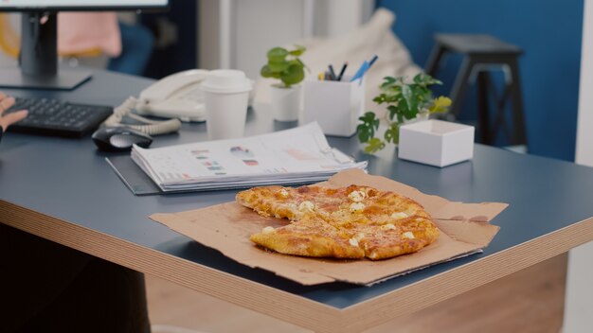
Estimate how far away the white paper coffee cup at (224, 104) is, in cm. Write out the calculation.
Edge pixels: (226, 69), (226, 139)
True size ~ 12.6 cm
Size in the image = 139 - 69 = 70 px
Focal length ~ 1270 px
Distance from the camera = focal length * true size / size in the image = 1270 * 12.6 / 70 = 228.6 cm
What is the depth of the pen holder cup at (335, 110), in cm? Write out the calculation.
Edge pixels: (299, 106), (364, 106)
True size ~ 12.2 cm
Size in the image = 364 - 299 = 65 px
Distance from the camera = focal length * true size / size in the image = 1270 * 12.2 / 65 = 238.4 cm
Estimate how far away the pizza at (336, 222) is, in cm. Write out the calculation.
Edge pixels: (250, 235), (439, 235)
True size ~ 26.9 cm
Size in the image = 439 - 250 = 189 px
Distance from the camera = focal length * true size / size in the image = 1270 * 26.9 / 189 = 180.8 cm
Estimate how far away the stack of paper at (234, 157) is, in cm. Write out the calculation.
Edge pixels: (159, 188), (364, 161)
True size ~ 34.7 cm
Size in the image = sqrt((364 - 159)**2 + (188 - 161)**2) = 207 px
Distance from the camera = focal length * true size / size in the image = 1270 * 34.7 / 207 = 212.9 cm
